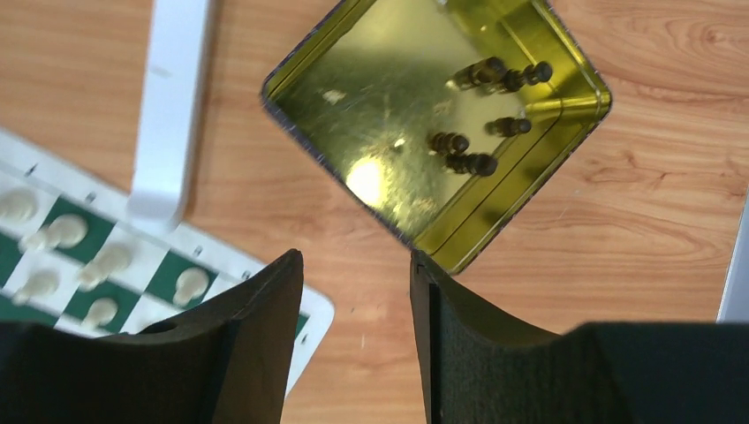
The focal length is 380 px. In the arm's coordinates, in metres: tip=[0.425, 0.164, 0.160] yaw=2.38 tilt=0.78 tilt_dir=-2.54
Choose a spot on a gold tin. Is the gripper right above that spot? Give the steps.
Gold tin: pixel (386, 84)
Where the gripper would land: (327, 217)
Offset right in the picture ≈ 0.042 m
Offset up in the picture ≈ 0.095 m
Picture right, in the arm's axes = (cos(yaw), sin(yaw)) = (cos(2.38), sin(2.38)) = (-0.724, 0.690)
Picture up, in the arm's axes = (-sin(yaw), cos(yaw)) = (-0.690, -0.724)
Move = offset right × picture right + offset up × picture up = 0.042 × (-0.724, 0.690) + 0.095 × (-0.690, -0.724) = (-0.096, -0.040) m
Goal = tip + move = (0.425, 0.164) + (-0.096, -0.040) = (0.329, 0.124) m
Distance to move = √((-0.096)² + (-0.040)²) = 0.104 m
Lined up (within 0.02 m)? 0.104 ≥ 0.02, so no
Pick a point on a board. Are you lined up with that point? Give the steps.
Board: pixel (69, 192)
Where the gripper would land: (327, 217)
Offset right in the picture ≈ -0.168 m
Offset up in the picture ≈ 0.021 m
Picture right, in the arm's axes = (cos(yaw), sin(yaw)) = (cos(2.38), sin(2.38)) = (-0.724, 0.690)
Picture up, in the arm's axes = (-sin(yaw), cos(yaw)) = (-0.690, -0.724)
Move = offset right × picture right + offset up × picture up = -0.168 × (-0.724, 0.690) + 0.021 × (-0.690, -0.724) = (0.107, -0.131) m
Goal = tip + move = (0.425, 0.164) + (0.107, -0.131) = (0.532, 0.033) m
Distance to move = √(0.107² + (-0.131)²) = 0.169 m
Lined up (within 0.02 m)? 0.169 ≥ 0.02, so no
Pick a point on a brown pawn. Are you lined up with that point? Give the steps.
Brown pawn: pixel (448, 143)
Where the gripper would land: (327, 217)
Offset right in the picture ≈ 0.082 m
Offset up in the picture ≈ 0.053 m
Picture right, in the arm's axes = (cos(yaw), sin(yaw)) = (cos(2.38), sin(2.38)) = (-0.724, 0.690)
Picture up, in the arm's axes = (-sin(yaw), cos(yaw)) = (-0.690, -0.724)
Move = offset right × picture right + offset up × picture up = 0.082 × (-0.724, 0.690) + 0.053 × (-0.690, -0.724) = (-0.096, 0.018) m
Goal = tip + move = (0.425, 0.164) + (-0.096, 0.018) = (0.329, 0.182) m
Distance to move = √((-0.096)² + 0.018²) = 0.098 m
Lined up (within 0.02 m)? 0.098 ≥ 0.02, so no
